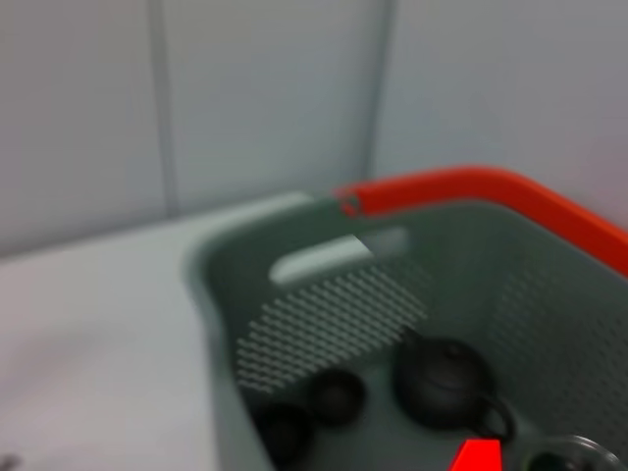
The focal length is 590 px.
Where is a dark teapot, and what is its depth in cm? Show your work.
Position in the image: (444, 382)
Endpoints: (447, 429), (466, 345)
Span in the image = sqrt((466 - 447)^2 + (429 - 345)^2) = 86 px
Physical span ≈ 6.6 cm
Depth = focal length * physical span / span in the image = 590 * 6.6 / 86 = 45.3 cm
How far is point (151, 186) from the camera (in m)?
0.685
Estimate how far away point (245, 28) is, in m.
0.623
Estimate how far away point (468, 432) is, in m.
0.458
